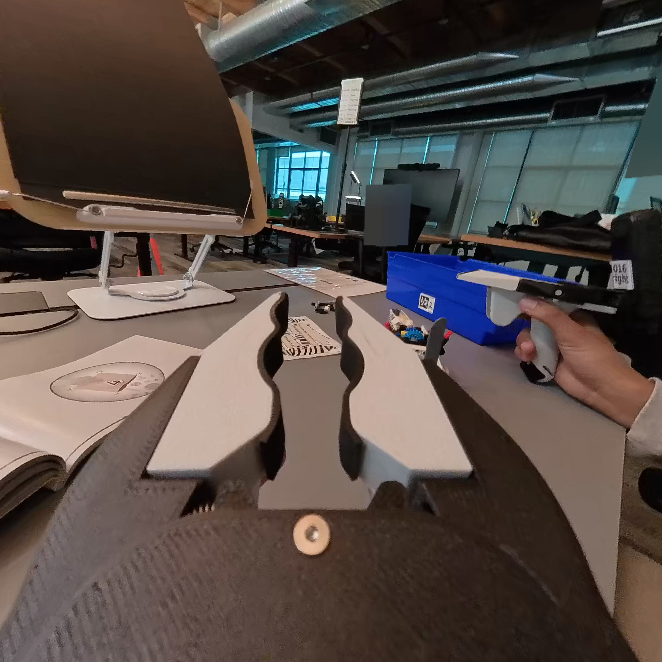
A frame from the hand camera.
closest between pixel 70,360 and pixel 210,107 ... Pixel 70,360.
estimated depth of pixel 642,480 ... 35.0 centimetres.
camera-to-pixel 579,462 distance ... 26.5 centimetres.
closer: pixel 405,21 or pixel 381,352 ... Pixel 381,352.
pixel 184,444 depth ... 6.8 centimetres.
Euclidean distance pixel 184,444 to pixel 70,360 ... 32.9 centimetres.
pixel 579,462 ↔ pixel 210,107 distance ... 64.2 centimetres.
